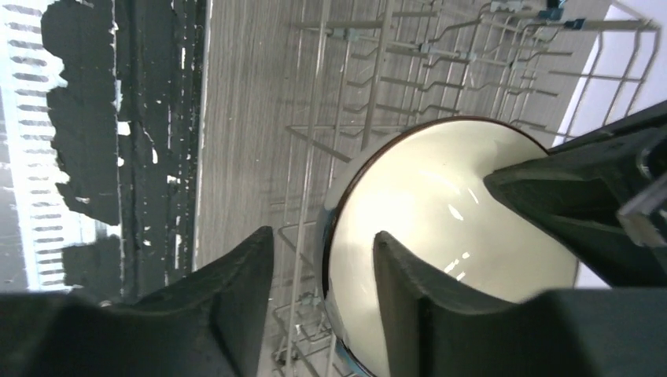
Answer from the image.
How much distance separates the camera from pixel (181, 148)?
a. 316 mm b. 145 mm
a. 316 mm
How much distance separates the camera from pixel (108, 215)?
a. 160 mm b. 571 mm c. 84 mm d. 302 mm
d. 302 mm
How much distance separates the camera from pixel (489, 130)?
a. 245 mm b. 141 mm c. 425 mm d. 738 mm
b. 141 mm
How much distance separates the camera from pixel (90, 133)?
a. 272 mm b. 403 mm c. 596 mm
a. 272 mm
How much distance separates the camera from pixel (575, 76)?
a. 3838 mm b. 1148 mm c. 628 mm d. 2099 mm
c. 628 mm
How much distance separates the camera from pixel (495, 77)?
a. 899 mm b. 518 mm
b. 518 mm
